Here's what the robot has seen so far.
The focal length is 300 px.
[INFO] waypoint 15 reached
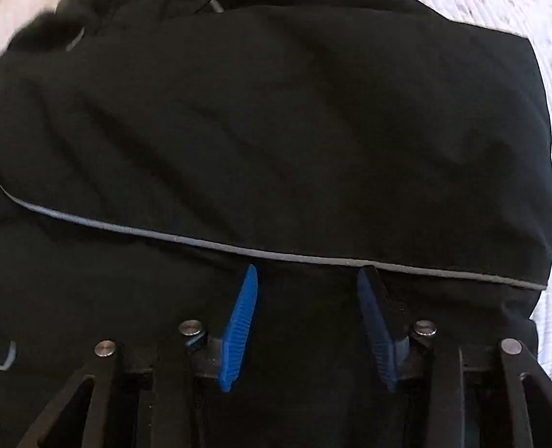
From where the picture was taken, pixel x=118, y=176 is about 13.1 centimeters away.
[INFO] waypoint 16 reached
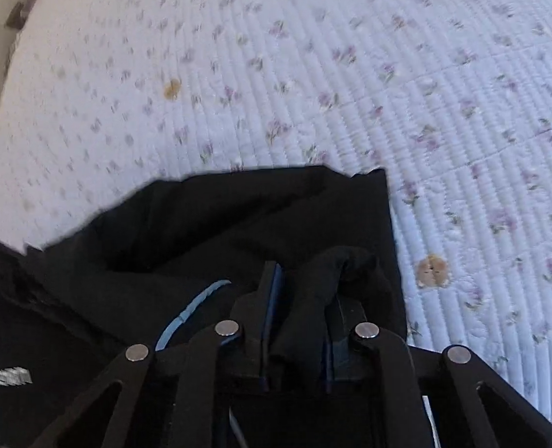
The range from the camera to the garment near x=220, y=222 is 22.5 centimeters.
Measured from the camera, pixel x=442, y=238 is 19.6 centimeters away.
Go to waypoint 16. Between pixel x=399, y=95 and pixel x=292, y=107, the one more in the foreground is pixel x=399, y=95.
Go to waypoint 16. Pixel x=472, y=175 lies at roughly 18.8 centimeters from the camera.
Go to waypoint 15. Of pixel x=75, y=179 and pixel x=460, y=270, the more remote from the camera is pixel x=75, y=179.
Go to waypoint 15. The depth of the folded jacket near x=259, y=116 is 12.1 centimeters.
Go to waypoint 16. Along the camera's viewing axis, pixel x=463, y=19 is 18.6 centimeters out.
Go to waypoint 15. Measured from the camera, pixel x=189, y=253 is 12.9 centimeters away.
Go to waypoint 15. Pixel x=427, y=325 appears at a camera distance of 7.4 centimeters.
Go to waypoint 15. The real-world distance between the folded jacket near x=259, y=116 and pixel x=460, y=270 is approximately 10.7 centimeters.
